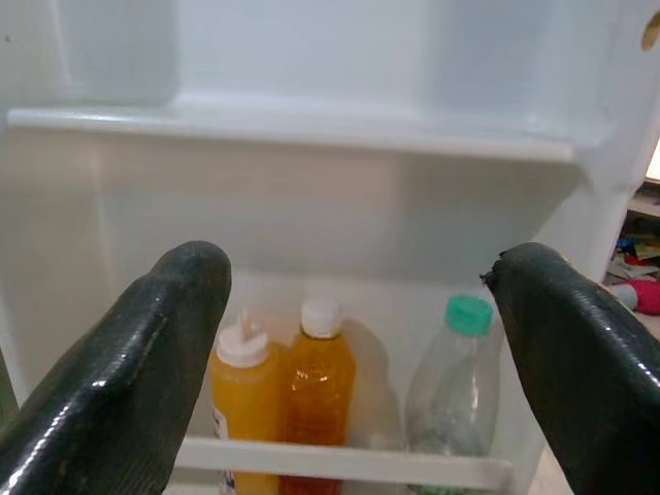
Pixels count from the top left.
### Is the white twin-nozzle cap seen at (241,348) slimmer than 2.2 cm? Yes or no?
no

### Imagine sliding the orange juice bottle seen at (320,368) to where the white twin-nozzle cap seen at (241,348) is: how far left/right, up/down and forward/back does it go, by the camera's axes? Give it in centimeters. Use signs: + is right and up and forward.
(-5.4, +1.6, -0.5)

